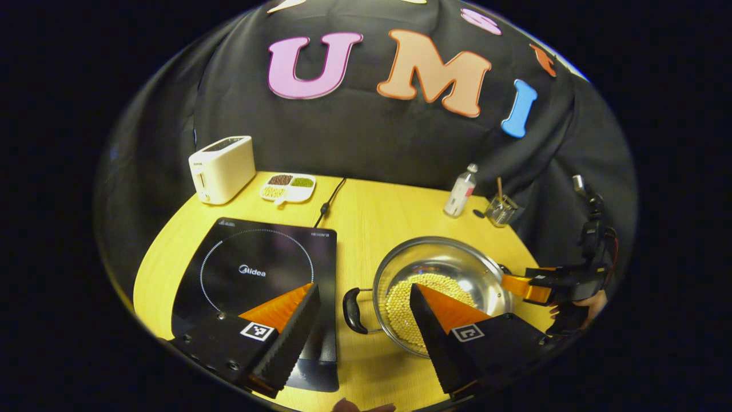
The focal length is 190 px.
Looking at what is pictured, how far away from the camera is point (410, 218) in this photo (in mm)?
495

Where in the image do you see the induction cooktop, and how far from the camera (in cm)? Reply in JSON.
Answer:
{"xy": [258, 274], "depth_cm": 22.7}

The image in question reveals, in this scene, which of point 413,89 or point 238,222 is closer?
point 238,222

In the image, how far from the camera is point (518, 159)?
53.5 cm

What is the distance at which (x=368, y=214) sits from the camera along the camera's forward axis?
482 millimetres

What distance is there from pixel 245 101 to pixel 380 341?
0.821 meters

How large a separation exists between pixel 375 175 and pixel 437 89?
0.405 m

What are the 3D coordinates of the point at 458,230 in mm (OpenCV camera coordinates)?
(270, 71, 481)

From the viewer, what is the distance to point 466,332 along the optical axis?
0.062m

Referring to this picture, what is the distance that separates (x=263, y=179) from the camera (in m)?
0.561

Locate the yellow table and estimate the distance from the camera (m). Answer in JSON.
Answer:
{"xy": [372, 212], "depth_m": 0.492}

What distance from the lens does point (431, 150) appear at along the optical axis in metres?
0.565

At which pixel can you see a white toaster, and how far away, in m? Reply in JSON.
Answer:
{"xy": [222, 168], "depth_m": 0.360}

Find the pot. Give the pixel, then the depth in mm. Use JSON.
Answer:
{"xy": [442, 280], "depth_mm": 310}

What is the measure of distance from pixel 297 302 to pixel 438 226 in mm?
451

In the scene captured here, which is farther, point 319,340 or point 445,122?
point 445,122

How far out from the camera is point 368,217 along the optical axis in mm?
470

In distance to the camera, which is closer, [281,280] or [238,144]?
[281,280]

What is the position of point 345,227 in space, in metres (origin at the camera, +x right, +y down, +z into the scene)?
(-0.050, 0.050, 0.427)

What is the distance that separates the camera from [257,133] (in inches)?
20.19

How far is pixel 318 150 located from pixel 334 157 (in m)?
0.061
